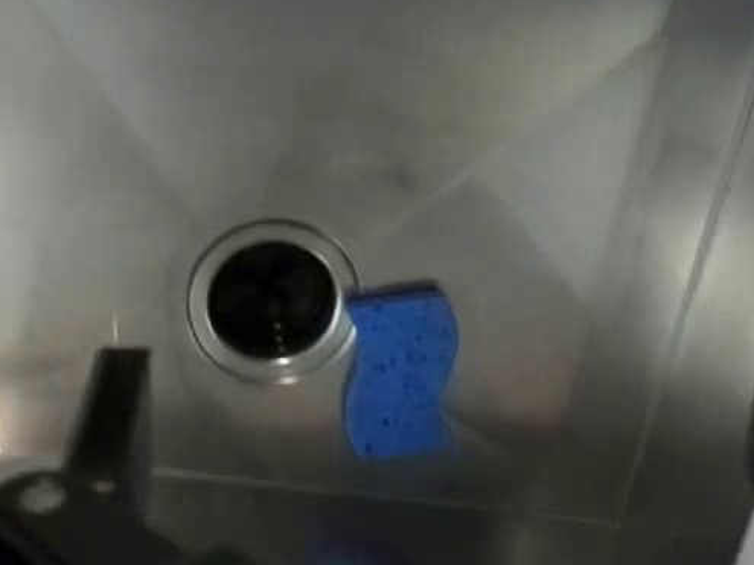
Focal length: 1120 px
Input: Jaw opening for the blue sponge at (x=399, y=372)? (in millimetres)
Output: 69 mm.
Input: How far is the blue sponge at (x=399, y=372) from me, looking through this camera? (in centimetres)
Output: 76.0 cm.
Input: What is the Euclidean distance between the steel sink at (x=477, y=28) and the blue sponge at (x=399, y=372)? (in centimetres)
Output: 23.2 cm.
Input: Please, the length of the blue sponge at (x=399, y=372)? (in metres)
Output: 0.122 m.
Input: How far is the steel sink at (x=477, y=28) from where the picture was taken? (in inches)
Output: 27.5 in.
